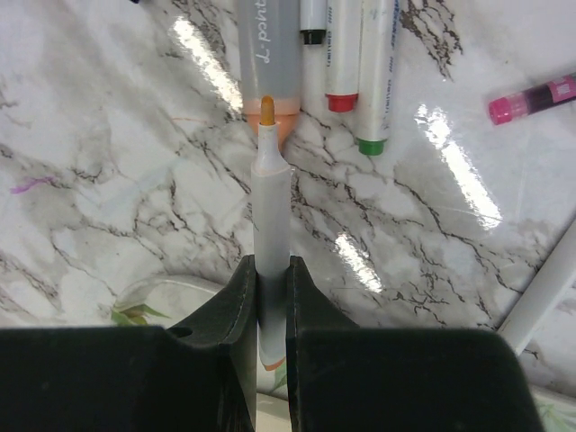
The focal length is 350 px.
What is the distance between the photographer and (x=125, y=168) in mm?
181

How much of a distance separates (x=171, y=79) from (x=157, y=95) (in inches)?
0.42

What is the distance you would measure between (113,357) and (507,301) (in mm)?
187

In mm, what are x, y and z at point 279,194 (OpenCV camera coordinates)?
(-3, -7, 109)

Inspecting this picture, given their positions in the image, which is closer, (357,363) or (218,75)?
(357,363)

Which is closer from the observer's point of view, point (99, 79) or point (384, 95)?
point (384, 95)

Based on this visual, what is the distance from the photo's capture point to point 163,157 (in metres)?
0.174

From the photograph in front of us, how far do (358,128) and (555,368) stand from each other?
16.4 cm

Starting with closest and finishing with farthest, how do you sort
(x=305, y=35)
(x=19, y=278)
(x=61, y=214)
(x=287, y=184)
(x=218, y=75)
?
(x=287, y=184), (x=305, y=35), (x=218, y=75), (x=61, y=214), (x=19, y=278)

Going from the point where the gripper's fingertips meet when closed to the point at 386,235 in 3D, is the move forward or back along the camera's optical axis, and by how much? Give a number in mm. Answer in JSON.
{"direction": "forward", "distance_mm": 20}

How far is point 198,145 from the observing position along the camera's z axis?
0.168 m

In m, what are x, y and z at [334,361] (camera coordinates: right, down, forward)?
(0.004, 0.014, 0.034)

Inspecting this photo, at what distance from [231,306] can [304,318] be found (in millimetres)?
21

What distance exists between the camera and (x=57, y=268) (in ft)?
0.727

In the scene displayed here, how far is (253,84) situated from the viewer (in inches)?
5.44

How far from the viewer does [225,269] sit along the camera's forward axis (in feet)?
0.643

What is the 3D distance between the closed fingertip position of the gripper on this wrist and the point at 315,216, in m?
0.036

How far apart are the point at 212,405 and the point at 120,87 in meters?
0.154

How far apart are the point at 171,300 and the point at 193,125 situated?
105 mm

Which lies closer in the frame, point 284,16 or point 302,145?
point 284,16

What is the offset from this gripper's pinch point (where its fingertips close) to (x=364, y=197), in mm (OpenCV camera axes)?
(40, -29, 14)

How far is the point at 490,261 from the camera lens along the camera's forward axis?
164 mm

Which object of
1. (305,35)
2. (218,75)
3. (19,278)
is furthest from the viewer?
(19,278)

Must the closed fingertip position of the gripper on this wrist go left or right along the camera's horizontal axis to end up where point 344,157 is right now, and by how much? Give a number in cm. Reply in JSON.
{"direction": "right", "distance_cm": 3.0}

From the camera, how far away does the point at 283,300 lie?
12.7 centimetres

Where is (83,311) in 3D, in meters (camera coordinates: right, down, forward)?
(-0.139, 0.063, 0.234)

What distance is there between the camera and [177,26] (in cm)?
14.7
